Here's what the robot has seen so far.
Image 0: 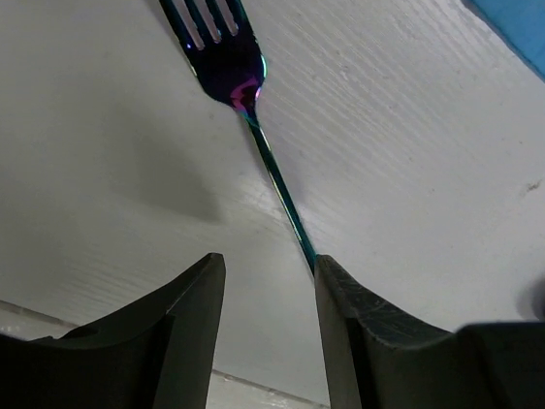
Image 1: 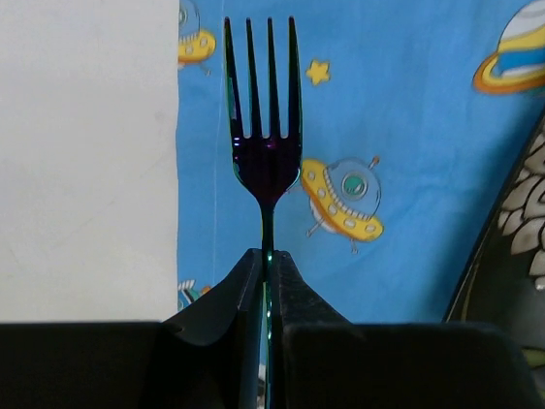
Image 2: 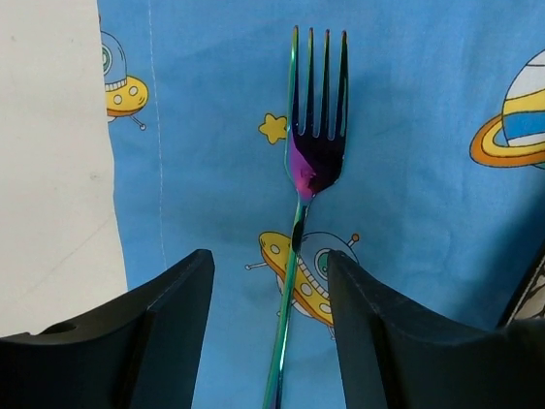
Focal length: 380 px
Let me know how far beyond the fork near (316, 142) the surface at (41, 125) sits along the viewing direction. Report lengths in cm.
5.6

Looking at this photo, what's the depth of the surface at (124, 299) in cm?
9.5

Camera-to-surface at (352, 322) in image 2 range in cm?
9.6

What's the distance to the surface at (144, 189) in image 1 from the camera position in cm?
25.4

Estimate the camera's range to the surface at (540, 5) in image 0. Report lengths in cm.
13.3

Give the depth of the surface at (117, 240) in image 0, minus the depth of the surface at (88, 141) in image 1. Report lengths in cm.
-9.8

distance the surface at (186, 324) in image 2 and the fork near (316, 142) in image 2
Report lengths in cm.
7.9

